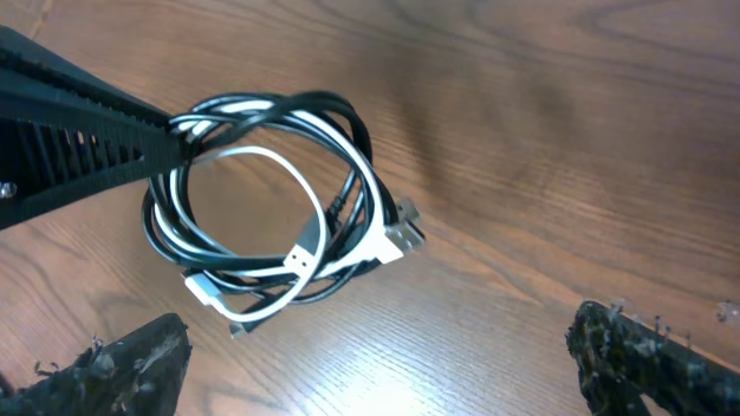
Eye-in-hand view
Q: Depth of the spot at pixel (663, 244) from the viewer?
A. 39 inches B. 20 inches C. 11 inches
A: C.
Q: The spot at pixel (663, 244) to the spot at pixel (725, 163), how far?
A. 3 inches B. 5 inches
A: A.
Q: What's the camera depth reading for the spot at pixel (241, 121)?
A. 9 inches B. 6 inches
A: B.
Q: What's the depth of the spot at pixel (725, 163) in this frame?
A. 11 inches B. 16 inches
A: A.
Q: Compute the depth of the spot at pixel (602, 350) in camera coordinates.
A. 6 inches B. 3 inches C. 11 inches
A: B.
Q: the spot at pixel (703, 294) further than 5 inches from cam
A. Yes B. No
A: A.
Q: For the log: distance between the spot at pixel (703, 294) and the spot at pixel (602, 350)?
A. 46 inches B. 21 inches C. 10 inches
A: C.
